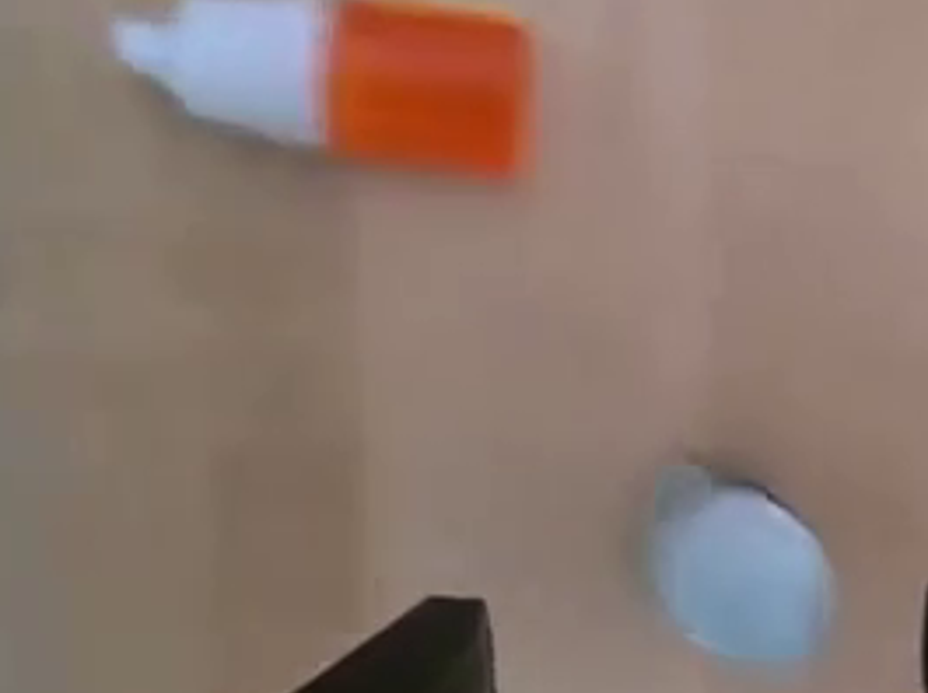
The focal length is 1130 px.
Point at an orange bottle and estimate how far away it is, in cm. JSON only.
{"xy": [362, 75], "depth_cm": 12.7}
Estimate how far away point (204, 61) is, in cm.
12.7
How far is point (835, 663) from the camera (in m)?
0.154
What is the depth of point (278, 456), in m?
0.145
